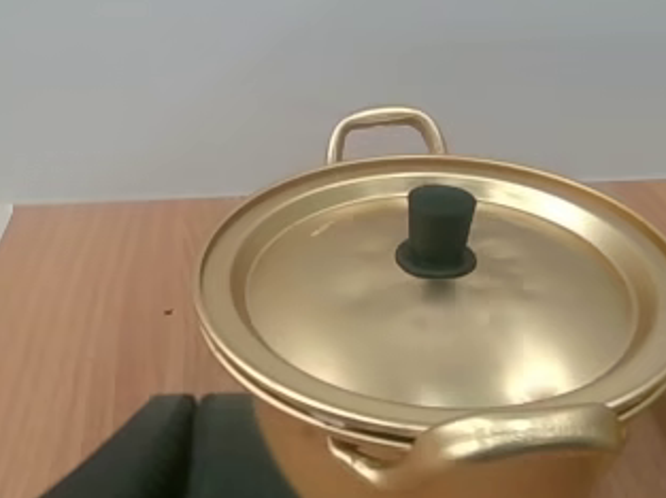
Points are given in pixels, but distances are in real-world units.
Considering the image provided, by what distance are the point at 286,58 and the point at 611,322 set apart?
10.00 inches

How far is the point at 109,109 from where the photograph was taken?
464mm

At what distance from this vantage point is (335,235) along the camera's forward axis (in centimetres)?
31.8

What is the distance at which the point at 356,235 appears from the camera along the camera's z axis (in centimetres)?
31.5

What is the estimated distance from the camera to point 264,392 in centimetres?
24.7

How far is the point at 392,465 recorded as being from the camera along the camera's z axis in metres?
0.23

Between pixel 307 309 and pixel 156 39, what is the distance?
232 millimetres

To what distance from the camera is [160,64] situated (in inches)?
17.85

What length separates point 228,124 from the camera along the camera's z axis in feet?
1.55

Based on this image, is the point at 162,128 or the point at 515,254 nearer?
the point at 515,254

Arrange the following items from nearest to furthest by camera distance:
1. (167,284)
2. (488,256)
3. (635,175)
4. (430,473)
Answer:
(430,473) → (488,256) → (167,284) → (635,175)

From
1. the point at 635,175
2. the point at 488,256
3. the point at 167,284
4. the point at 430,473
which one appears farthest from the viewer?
the point at 635,175

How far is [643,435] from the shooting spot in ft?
1.07

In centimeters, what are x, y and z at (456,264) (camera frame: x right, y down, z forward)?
(4.2, 0.6, 28.3)

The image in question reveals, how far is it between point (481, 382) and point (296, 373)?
55 mm

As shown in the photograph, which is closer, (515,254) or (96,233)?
(515,254)

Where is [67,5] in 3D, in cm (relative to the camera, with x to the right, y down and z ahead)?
(-14.1, -12.9, 43.2)

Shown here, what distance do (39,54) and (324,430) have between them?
1.005 feet

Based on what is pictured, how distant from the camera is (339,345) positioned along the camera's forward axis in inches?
10.29

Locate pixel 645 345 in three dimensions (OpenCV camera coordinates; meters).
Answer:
(0.095, 0.030, 0.255)

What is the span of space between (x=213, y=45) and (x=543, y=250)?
0.757 ft

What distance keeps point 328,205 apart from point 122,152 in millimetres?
187

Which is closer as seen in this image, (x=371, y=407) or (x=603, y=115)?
(x=371, y=407)
